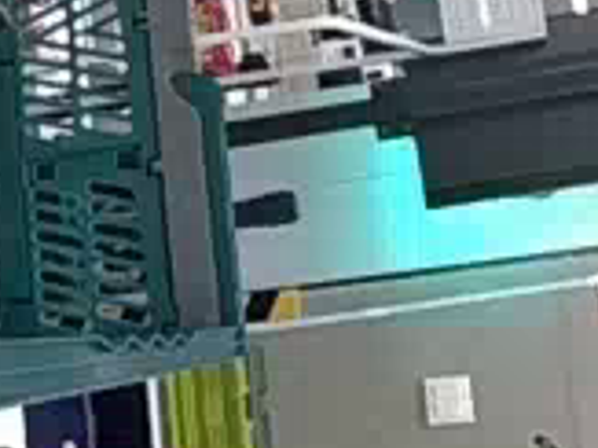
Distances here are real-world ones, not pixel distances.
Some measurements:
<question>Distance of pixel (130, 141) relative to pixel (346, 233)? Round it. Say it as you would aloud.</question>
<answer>One hundred seventy-five centimetres.</answer>
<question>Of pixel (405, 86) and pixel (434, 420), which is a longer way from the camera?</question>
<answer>Pixel (434, 420).</answer>
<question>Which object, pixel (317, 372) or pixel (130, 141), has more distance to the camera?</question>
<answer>Pixel (317, 372).</answer>
